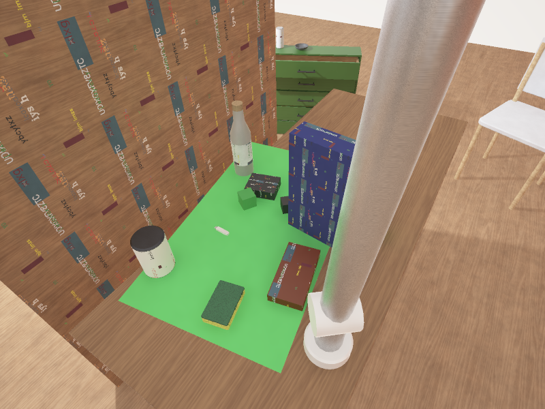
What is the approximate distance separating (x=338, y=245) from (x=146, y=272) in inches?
21.34

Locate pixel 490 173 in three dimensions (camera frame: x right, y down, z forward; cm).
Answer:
(155.0, -22.1, 236.3)

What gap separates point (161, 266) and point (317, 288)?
355mm

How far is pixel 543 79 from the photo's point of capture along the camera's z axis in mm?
1995

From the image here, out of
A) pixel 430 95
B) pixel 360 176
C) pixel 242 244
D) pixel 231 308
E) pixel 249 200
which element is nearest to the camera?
pixel 430 95

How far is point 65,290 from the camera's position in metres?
1.014

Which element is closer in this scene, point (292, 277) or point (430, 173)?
point (292, 277)

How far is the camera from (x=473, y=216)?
2.076 m

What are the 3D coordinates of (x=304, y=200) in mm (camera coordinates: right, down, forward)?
(75, -9, 788)

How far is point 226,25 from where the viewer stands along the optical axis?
1179 mm

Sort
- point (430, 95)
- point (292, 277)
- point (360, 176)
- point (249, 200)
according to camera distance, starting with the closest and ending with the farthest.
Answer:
point (430, 95) < point (360, 176) < point (292, 277) < point (249, 200)

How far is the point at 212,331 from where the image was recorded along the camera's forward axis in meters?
0.684

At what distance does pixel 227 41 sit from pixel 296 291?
95.1 cm

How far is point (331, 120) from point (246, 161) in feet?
1.433

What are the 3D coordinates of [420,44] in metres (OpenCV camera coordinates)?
(0.088, -0.095, 0.196)

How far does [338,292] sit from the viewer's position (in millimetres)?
452

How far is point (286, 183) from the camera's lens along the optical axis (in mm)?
1005

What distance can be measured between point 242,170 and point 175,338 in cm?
52.1

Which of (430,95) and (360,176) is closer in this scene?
(430,95)

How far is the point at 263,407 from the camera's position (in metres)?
0.585

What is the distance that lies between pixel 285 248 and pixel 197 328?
0.910 feet

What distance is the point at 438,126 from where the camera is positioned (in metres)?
1.208

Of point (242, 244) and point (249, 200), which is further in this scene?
point (249, 200)
